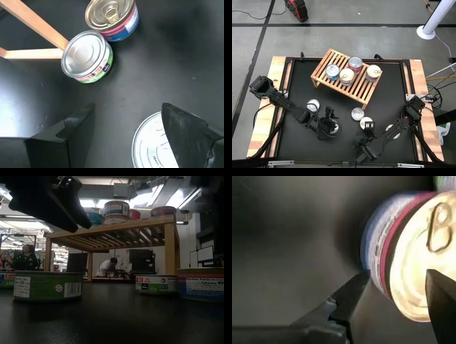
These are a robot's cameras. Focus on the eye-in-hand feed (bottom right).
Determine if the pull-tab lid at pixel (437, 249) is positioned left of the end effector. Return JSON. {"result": false}
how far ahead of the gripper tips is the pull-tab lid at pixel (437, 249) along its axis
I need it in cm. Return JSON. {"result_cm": 2.9}
